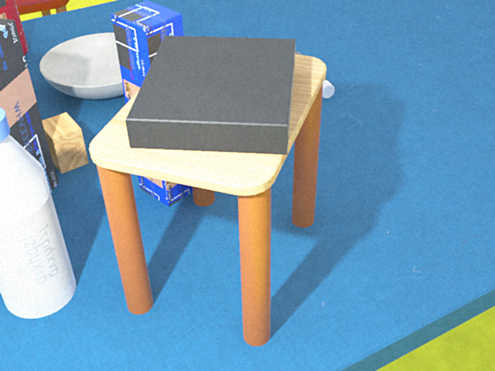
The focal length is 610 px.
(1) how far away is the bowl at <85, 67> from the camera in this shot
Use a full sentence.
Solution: From the look of it, the bowl at <85, 67> is 799 millimeters from the camera.
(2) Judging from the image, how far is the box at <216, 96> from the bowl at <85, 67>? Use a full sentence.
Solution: The distance separating the box at <216, 96> and the bowl at <85, 67> is roughly 457 millimeters.
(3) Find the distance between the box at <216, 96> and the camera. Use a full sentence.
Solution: From where the picture was taken, the box at <216, 96> is about 395 millimeters away.
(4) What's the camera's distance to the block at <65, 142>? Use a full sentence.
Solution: The block at <65, 142> has a depth from the camera of 617 millimeters.
